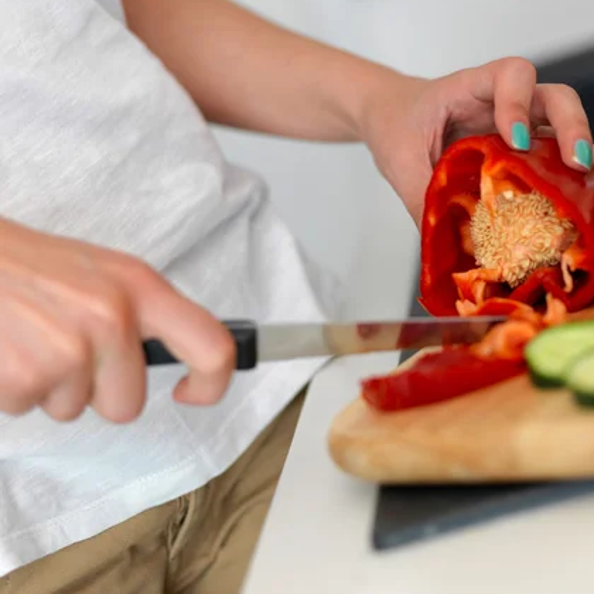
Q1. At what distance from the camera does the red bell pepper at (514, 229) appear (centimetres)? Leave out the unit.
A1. 75

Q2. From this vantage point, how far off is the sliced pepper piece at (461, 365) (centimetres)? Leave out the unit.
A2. 65

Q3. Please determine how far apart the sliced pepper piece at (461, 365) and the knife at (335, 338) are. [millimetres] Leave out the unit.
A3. 59

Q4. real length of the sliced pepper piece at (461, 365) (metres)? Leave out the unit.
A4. 0.09

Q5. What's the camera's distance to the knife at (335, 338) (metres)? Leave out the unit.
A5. 0.67

